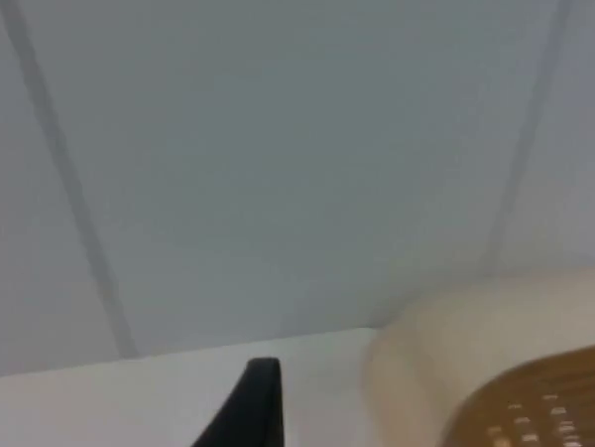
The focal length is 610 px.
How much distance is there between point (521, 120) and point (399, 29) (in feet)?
0.536

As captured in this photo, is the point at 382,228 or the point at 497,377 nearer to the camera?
the point at 497,377

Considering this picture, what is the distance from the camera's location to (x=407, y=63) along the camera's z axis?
46.9 cm

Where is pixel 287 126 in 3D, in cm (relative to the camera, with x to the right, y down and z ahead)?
(-0.8, -7.7, 48.4)

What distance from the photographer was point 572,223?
66.4 centimetres

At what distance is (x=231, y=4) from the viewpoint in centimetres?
40.5

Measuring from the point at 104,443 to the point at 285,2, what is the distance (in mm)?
433

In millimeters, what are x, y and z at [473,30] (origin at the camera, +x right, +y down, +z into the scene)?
(133, -145, 463)

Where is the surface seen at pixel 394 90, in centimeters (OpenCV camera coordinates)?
(7.7, -10.5, 48.4)

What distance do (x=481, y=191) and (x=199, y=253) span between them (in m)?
0.277

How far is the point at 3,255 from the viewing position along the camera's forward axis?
20.33 inches

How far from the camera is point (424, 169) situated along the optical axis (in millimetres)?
554

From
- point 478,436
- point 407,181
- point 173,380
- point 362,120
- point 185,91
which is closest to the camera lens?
point 478,436

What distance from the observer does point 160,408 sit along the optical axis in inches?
24.08

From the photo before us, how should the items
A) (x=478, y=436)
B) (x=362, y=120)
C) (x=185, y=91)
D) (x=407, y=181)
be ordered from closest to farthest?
(x=478, y=436) → (x=185, y=91) → (x=362, y=120) → (x=407, y=181)

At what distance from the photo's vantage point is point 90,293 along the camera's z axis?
572 millimetres

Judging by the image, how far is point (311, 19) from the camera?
42.4 cm

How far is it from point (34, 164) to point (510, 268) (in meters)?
0.506

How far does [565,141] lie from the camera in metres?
0.573

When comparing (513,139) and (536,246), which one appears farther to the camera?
(536,246)

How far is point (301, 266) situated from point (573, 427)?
29.5 cm

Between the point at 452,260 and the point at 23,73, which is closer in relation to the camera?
the point at 23,73

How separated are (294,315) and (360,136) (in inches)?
9.34
